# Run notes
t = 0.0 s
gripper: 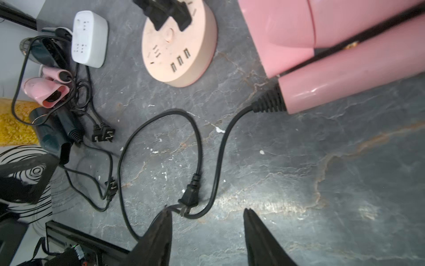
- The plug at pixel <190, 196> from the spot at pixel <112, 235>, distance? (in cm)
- approx. 26.4 centimeters
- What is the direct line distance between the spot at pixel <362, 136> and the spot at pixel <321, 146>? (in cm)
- approx. 2.8 centimeters
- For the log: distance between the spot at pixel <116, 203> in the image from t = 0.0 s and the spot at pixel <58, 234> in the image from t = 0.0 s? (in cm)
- approx. 39.4 centimeters
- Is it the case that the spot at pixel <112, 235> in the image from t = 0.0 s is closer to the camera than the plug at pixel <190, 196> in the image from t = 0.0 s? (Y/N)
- N
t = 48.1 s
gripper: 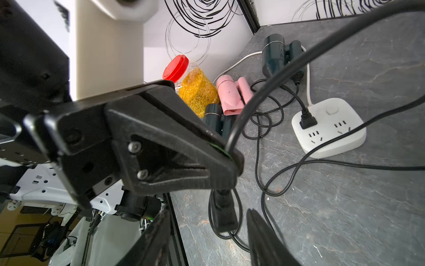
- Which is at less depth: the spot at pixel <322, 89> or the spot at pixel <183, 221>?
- the spot at pixel <322, 89>
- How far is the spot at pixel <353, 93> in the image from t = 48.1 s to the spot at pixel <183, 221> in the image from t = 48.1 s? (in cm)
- approx. 49.6 centimeters
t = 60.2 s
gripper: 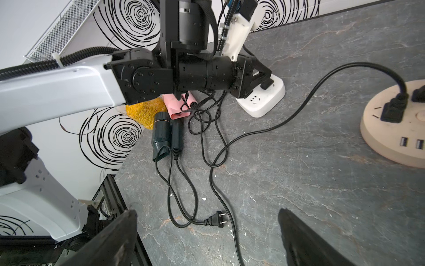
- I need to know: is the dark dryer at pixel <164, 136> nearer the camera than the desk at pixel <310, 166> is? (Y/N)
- N
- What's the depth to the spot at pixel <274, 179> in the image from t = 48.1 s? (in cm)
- approx. 32.1 centimeters
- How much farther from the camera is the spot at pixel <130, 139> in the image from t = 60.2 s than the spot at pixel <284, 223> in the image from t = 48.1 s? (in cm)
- 45.1 centimeters
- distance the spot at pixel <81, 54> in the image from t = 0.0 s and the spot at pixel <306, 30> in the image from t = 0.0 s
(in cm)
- approx. 41.1 centimeters
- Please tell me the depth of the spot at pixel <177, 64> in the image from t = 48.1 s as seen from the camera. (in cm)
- approx. 46.5 centimeters
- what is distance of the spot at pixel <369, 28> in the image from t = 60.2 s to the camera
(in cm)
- approx. 29.9 centimeters
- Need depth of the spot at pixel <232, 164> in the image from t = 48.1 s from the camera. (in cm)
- approx. 7.8 centimeters
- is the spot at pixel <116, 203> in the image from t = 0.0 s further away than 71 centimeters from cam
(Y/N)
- N
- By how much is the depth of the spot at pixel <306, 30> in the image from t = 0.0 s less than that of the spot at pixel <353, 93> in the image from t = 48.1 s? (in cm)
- 19.3 centimeters
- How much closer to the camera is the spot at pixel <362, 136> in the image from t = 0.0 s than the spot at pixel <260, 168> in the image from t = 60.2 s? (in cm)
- 18.0 centimeters
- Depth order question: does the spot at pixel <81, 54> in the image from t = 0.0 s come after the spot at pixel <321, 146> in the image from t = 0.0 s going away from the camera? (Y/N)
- Y
